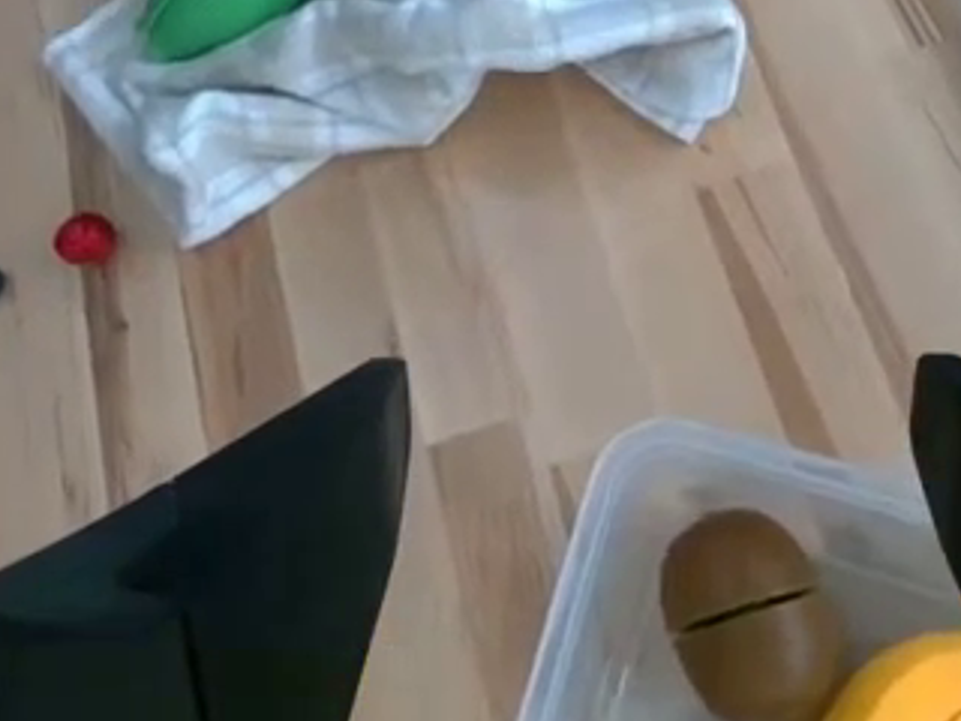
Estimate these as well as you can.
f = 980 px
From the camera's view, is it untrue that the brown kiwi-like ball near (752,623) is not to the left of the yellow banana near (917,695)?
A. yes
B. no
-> A. yes
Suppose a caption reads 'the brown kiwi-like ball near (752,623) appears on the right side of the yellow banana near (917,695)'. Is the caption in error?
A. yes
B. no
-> A. yes
